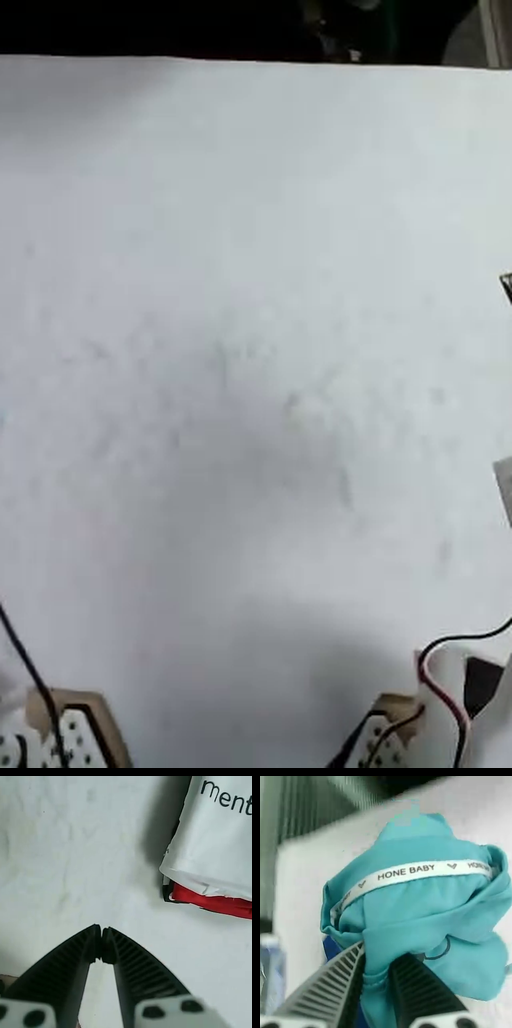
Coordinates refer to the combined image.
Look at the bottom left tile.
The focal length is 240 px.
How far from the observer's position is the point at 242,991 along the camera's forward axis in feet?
1.012

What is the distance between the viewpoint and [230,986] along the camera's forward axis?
0.303 m

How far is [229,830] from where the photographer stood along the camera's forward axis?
22.2cm

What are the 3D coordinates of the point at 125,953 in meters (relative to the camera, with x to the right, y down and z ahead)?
(0.000, 0.024, 0.111)

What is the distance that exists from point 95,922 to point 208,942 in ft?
0.455

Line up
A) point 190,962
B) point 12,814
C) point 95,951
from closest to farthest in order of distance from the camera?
point 95,951
point 12,814
point 190,962

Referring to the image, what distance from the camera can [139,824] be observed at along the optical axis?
0.830 ft

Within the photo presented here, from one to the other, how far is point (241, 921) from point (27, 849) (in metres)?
0.259

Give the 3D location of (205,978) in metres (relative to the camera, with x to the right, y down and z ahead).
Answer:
(0.096, 0.093, 0.293)

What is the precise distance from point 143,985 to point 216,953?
0.754 ft

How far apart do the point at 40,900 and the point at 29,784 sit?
0.111m

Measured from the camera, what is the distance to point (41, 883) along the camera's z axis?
0.769ft

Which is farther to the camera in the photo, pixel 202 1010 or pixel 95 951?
pixel 95 951

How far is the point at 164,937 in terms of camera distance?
0.274 metres

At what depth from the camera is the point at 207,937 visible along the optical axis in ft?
0.946

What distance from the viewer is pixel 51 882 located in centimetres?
23.7

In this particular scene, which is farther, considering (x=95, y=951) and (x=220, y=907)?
(x=220, y=907)
